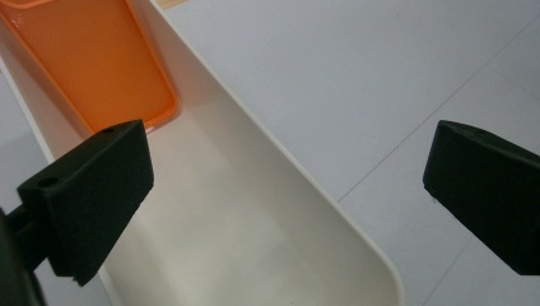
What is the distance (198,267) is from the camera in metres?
0.20

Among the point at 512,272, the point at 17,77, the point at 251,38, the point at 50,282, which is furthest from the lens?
the point at 251,38

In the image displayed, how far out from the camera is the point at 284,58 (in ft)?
1.01

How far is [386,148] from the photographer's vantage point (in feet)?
0.85

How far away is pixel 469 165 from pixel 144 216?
205mm

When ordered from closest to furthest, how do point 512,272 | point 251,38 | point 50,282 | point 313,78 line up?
point 50,282, point 512,272, point 313,78, point 251,38

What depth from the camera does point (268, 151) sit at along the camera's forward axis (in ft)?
0.50

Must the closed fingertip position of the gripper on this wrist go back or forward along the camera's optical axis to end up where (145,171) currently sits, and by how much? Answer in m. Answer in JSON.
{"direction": "back", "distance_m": 0.021}

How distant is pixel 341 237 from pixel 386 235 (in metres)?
0.10

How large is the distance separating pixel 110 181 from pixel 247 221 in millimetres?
152

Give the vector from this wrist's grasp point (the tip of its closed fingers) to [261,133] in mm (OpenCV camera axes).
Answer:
(-9, -6, 39)

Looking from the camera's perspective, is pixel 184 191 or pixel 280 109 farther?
pixel 280 109

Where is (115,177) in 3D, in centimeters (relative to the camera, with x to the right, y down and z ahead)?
(-4.0, 0.6, 7.2)

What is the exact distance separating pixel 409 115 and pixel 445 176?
22.8cm

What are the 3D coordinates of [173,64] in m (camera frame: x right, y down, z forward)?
(-0.074, -0.069, 0.213)

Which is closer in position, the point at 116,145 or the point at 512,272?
the point at 116,145

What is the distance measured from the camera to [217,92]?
0.17 m

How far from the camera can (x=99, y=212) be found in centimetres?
6.6

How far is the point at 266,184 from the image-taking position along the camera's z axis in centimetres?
18.8

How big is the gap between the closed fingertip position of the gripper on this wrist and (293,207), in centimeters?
7.3

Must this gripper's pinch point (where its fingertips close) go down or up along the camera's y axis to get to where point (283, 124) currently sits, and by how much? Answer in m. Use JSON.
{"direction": "up", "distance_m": 0.023}

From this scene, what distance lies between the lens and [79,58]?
19.9 cm

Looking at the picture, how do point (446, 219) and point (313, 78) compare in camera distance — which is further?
point (313, 78)

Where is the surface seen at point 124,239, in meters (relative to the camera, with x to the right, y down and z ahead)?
(-0.106, 0.062, 0.199)

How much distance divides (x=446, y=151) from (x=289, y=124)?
0.624 feet

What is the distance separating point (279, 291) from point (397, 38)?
0.32 metres

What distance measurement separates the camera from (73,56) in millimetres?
197
